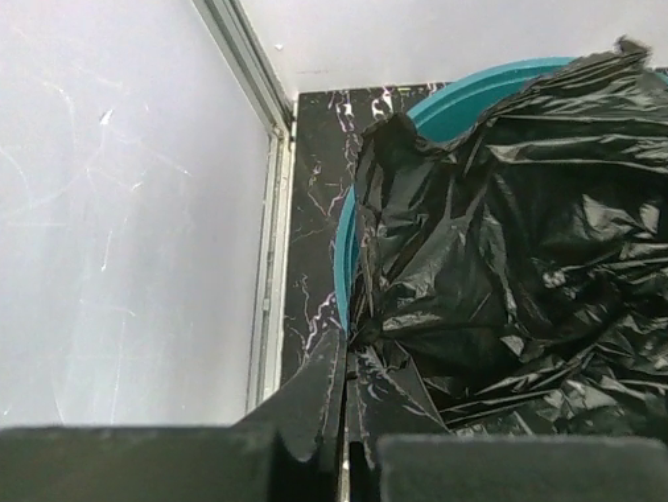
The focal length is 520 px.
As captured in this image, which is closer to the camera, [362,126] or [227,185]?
[227,185]

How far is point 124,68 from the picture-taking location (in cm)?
37.8

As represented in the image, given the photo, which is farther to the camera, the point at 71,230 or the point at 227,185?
the point at 227,185

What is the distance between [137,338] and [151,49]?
0.735 ft

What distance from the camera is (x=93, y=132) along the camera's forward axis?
342 mm

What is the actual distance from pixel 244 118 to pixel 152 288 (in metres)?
0.270

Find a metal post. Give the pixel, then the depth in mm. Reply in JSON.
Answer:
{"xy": [238, 44], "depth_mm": 547}

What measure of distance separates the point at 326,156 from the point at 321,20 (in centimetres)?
15.2

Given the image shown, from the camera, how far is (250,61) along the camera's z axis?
578 millimetres

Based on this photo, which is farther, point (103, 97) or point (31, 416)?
point (103, 97)

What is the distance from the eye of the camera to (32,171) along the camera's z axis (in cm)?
29.1

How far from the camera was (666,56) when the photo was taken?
0.569 meters

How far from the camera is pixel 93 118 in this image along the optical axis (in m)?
0.342

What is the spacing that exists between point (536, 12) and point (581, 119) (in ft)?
1.328

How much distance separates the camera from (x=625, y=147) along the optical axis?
183 mm

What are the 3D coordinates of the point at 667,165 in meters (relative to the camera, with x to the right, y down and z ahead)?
(0.120, -0.031, 0.181)

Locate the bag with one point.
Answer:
(548, 242)

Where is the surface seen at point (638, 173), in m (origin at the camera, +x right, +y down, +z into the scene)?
(0.111, -0.028, 0.184)

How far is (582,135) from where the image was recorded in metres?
0.184
